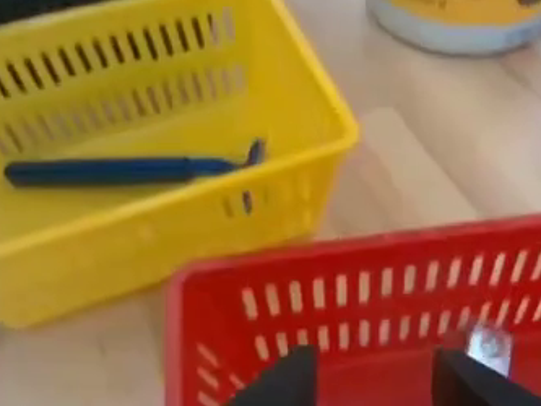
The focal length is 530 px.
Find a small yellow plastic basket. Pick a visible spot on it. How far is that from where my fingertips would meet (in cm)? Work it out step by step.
Where the fingertips would meet: at (388, 368), depth ≈ 10.9 cm
Small yellow plastic basket: at (171, 70), depth ≈ 23.6 cm
Forward = object depth − fingertip depth = 23.6 − 10.9 = 12.7 cm
Right of the fingertips ≈ -8.5 cm
Down from the fingertips ≈ -11.2 cm
Total distance = √(forward² + right² + down²) = √(12.7² + (-8.5)² + (-11.2)²) = 18.9 cm
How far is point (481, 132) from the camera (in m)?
0.252
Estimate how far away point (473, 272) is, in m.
0.168
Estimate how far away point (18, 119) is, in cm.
22.3
